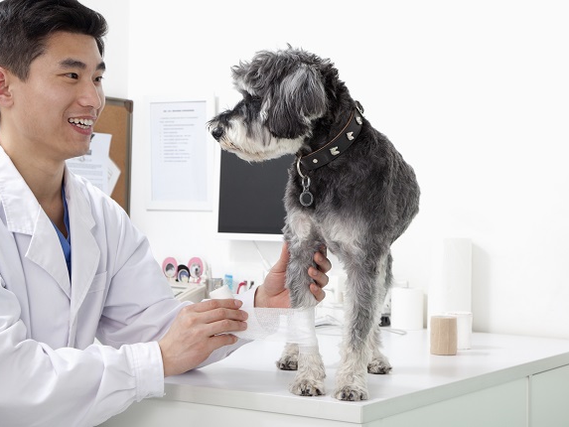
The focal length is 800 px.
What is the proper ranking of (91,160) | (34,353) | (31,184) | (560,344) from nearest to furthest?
(34,353) → (31,184) → (560,344) → (91,160)

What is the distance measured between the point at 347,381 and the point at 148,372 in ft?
1.15

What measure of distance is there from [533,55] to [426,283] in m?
0.77

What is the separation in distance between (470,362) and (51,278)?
3.13ft

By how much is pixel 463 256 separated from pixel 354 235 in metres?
1.07

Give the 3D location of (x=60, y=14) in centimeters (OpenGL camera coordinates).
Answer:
(-44, 39, -157)

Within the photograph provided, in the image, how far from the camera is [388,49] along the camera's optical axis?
2624 mm

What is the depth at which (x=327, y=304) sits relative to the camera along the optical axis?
259 centimetres

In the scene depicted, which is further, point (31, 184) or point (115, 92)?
point (115, 92)

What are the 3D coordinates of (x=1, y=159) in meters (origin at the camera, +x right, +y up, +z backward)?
(-0.55, 0.11, -1.56)

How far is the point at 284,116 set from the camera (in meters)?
1.36

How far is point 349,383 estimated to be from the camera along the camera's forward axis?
1.36 m

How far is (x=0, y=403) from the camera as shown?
1.31 meters

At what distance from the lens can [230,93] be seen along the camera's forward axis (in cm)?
298

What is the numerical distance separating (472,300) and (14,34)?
5.13 feet

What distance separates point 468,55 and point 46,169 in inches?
55.5

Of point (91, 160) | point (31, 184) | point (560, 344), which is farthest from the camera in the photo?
point (91, 160)

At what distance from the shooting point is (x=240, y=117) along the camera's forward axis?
141 cm

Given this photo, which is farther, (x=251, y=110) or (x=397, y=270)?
(x=397, y=270)

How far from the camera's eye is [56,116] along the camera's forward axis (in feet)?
5.11

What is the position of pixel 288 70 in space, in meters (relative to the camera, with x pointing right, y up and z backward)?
(0.01, 0.25, -1.38)

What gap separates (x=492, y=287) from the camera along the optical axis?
8.02 feet

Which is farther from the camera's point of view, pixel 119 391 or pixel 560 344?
pixel 560 344
